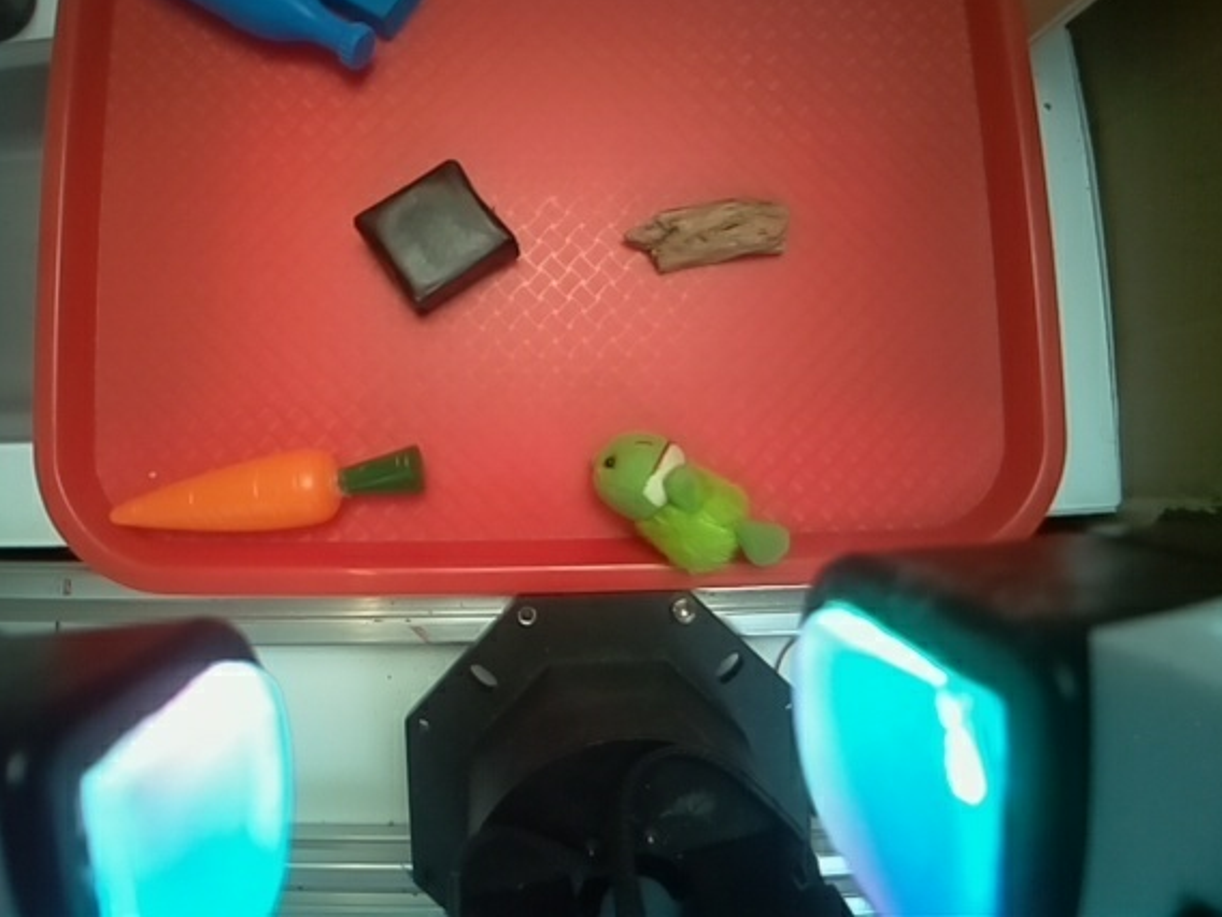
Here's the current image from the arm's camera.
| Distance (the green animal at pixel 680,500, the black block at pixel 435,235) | 0.134 m |
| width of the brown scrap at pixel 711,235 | 0.024 m |
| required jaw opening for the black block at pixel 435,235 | 0.045 m |
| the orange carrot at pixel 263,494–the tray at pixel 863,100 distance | 0.299 m |
